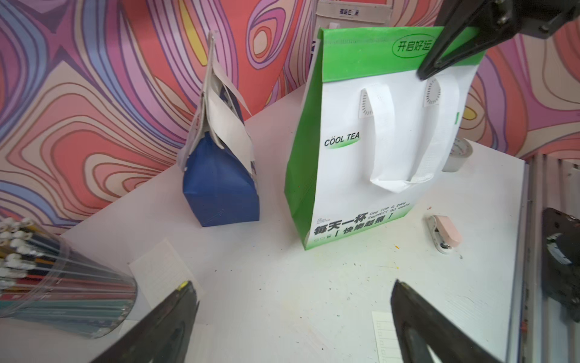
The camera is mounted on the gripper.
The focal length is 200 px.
With respect to the gripper tips, the lateral displacement of the white receipt at (160, 271) is 23.3 cm to the left.
Measured from the camera, the white receipt at (160, 271) is 36.0 cm away.
